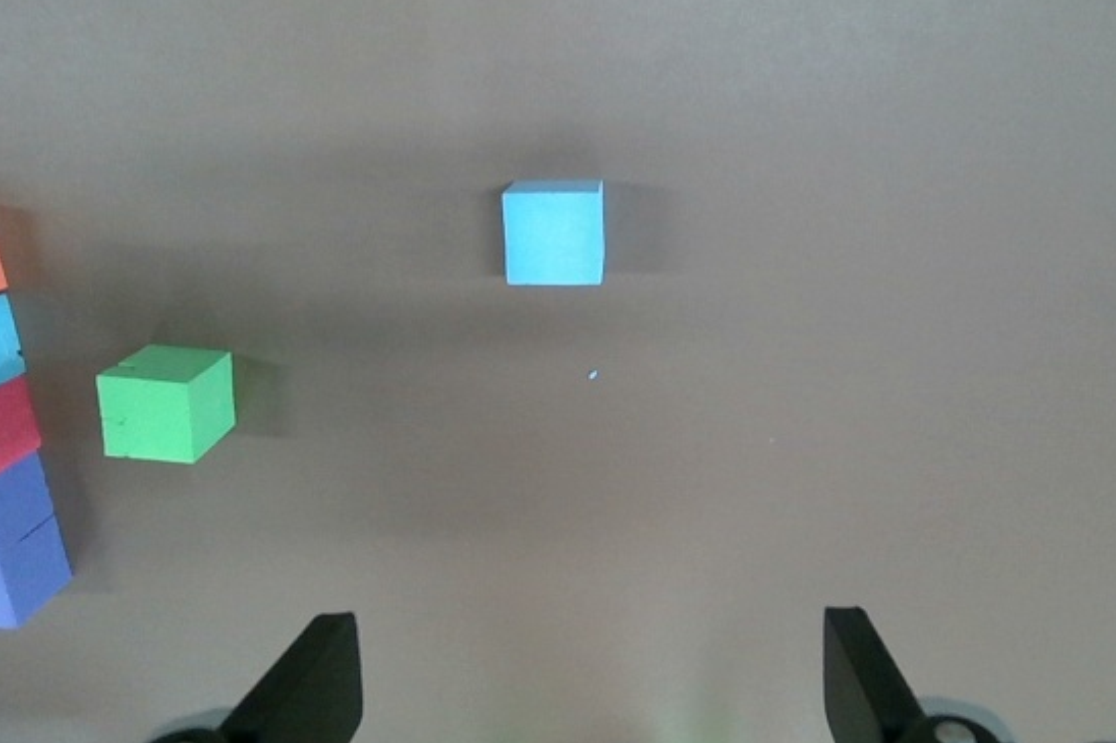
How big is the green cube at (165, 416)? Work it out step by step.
Physical size: about 8.3 cm
Edge pixels: (165, 347), (165, 461)
Size in the image = 461 - 347 = 114 px
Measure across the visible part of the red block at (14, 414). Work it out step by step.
Physical size: about 6.2 cm
Edge pixels: (14, 379), (14, 463)
Size in the image = 463 - 379 = 84 px
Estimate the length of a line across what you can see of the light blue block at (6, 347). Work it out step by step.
Physical size: about 6.2 cm
Edge pixels: (6, 296), (6, 381)
Size in the image = 381 - 296 = 85 px
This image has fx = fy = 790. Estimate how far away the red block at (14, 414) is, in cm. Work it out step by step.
Distance = focal length * physical size / size in the image = 790 * 6.2 / 84 = 58.3 cm
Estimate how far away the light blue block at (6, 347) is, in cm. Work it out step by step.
Distance = focal length * physical size / size in the image = 790 * 6.2 / 85 = 57.6 cm
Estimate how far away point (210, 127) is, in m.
0.523
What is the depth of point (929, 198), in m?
0.547
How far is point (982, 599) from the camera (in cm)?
65.5
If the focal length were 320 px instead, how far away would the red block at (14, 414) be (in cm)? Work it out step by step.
Distance = focal length * physical size / size in the image = 320 * 6.2 / 84 = 23.6 cm
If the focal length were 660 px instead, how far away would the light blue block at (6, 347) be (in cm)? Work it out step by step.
Distance = focal length * physical size / size in the image = 660 * 6.2 / 85 = 48.1 cm
